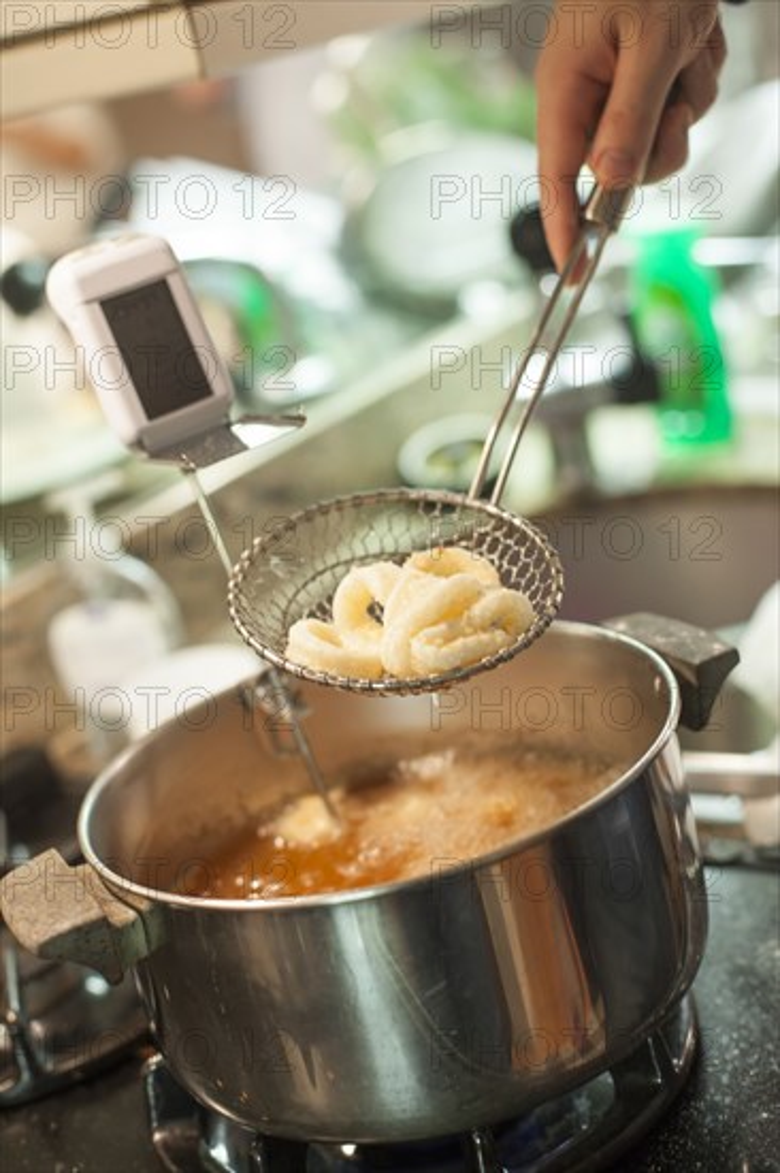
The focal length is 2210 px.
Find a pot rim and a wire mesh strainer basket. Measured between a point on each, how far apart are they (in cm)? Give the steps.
Pot rim: at (393, 886), depth ≈ 79.3 cm
Wire mesh strainer basket: at (382, 536), depth ≈ 101.1 cm
Difference in the image plane ≈ 13.0 cm
Depth difference = 101.1 − 79.3 = 21.8 cm
Distance = √(difference in the image plane² + depth difference²) = √(13.0² + 21.8²) = 25.4 cm
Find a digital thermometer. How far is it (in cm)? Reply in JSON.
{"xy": [141, 342], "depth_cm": 91.5}
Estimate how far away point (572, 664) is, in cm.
97.4
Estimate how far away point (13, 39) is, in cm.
94.3
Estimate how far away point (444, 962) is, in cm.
80.8
